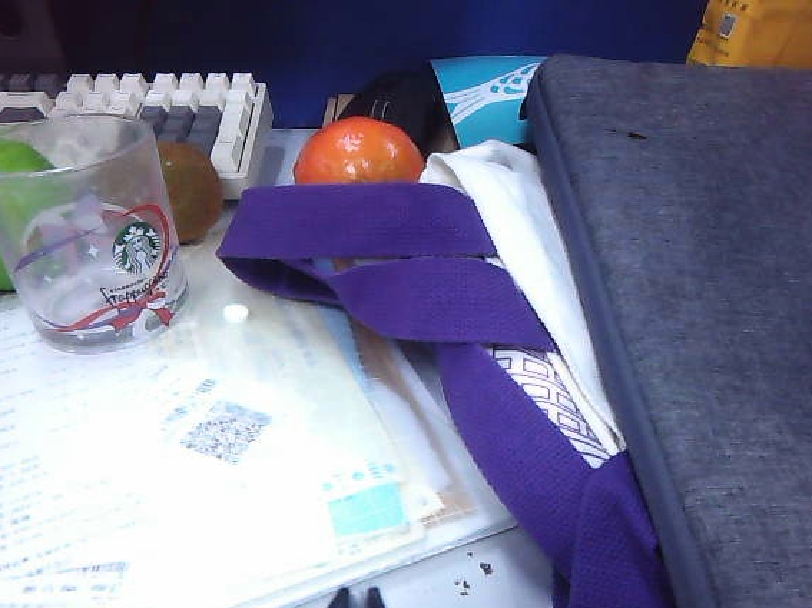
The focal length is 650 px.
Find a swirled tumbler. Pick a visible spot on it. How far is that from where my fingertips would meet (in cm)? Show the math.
Where the fingertips would meet: pixel (357, 594), depth ~ 9.6 cm
Swirled tumbler: pixel (86, 228), depth ~ 27.3 cm
Ahead = object depth - fingertip depth = 27.3 - 9.6 = 17.7 cm
Right of the fingertips ~ -12.9 cm
Down from the fingertips ~ -8.4 cm
Distance = sqrt(ahead**2 + right**2 + down**2) = sqrt(17.7**2 + (-12.9)**2 + (-8.4)**2) = 23.5 cm
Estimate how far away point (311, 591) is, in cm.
22.3
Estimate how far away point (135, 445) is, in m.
0.266
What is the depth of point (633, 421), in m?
0.226
